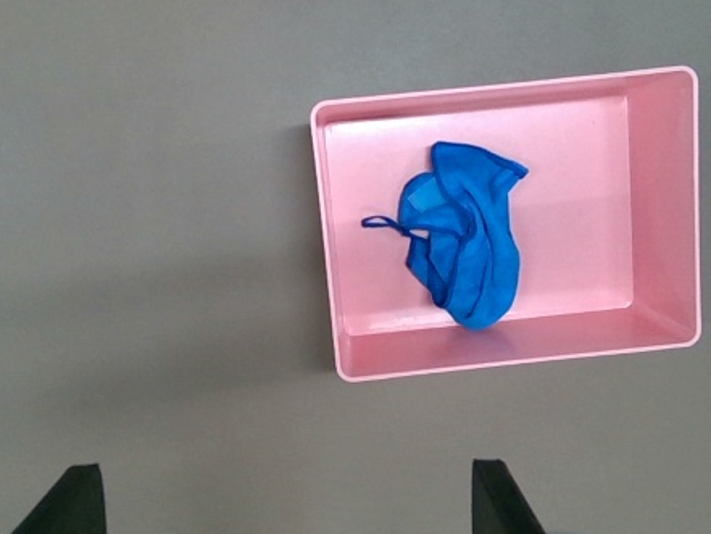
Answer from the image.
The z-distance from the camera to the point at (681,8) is 60 cm.
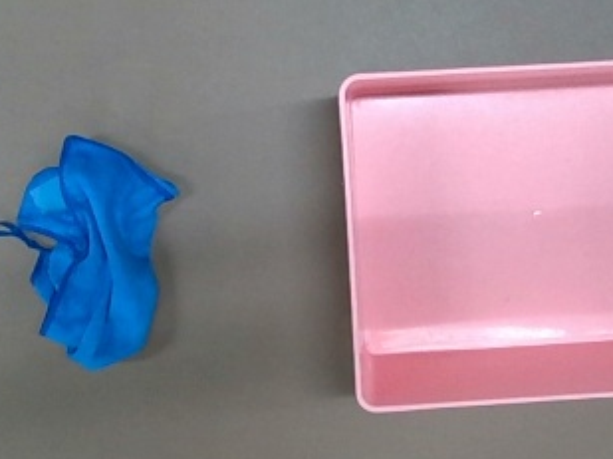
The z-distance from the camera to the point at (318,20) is 61 cm.
